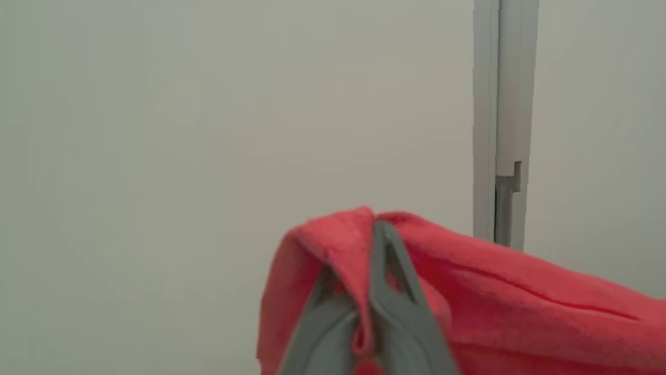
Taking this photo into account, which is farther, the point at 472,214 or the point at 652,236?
the point at 652,236

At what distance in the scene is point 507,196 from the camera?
1.499 feet

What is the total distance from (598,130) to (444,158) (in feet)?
0.598

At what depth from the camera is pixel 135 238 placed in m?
0.391

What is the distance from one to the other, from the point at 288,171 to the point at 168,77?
0.394ft

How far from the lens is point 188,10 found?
354mm

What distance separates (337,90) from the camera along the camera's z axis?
39.1 cm

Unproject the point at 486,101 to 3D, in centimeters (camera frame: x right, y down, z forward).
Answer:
(14.9, -8.3, 42.1)

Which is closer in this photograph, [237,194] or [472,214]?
[237,194]

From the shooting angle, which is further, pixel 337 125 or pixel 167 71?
pixel 337 125

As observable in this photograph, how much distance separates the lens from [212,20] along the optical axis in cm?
35.8

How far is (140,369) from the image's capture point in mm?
424

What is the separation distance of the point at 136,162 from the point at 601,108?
0.454 metres

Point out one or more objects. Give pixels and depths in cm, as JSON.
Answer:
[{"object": "pale wall", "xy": [68, 119], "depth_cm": 35.7}, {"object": "upright metal strip", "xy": [506, 75], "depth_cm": 42.0}]

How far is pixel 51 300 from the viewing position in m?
0.391

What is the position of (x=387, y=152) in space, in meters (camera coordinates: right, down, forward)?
(0.052, -0.032, 0.414)

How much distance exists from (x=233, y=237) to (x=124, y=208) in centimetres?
9.1

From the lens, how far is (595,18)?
0.420 meters
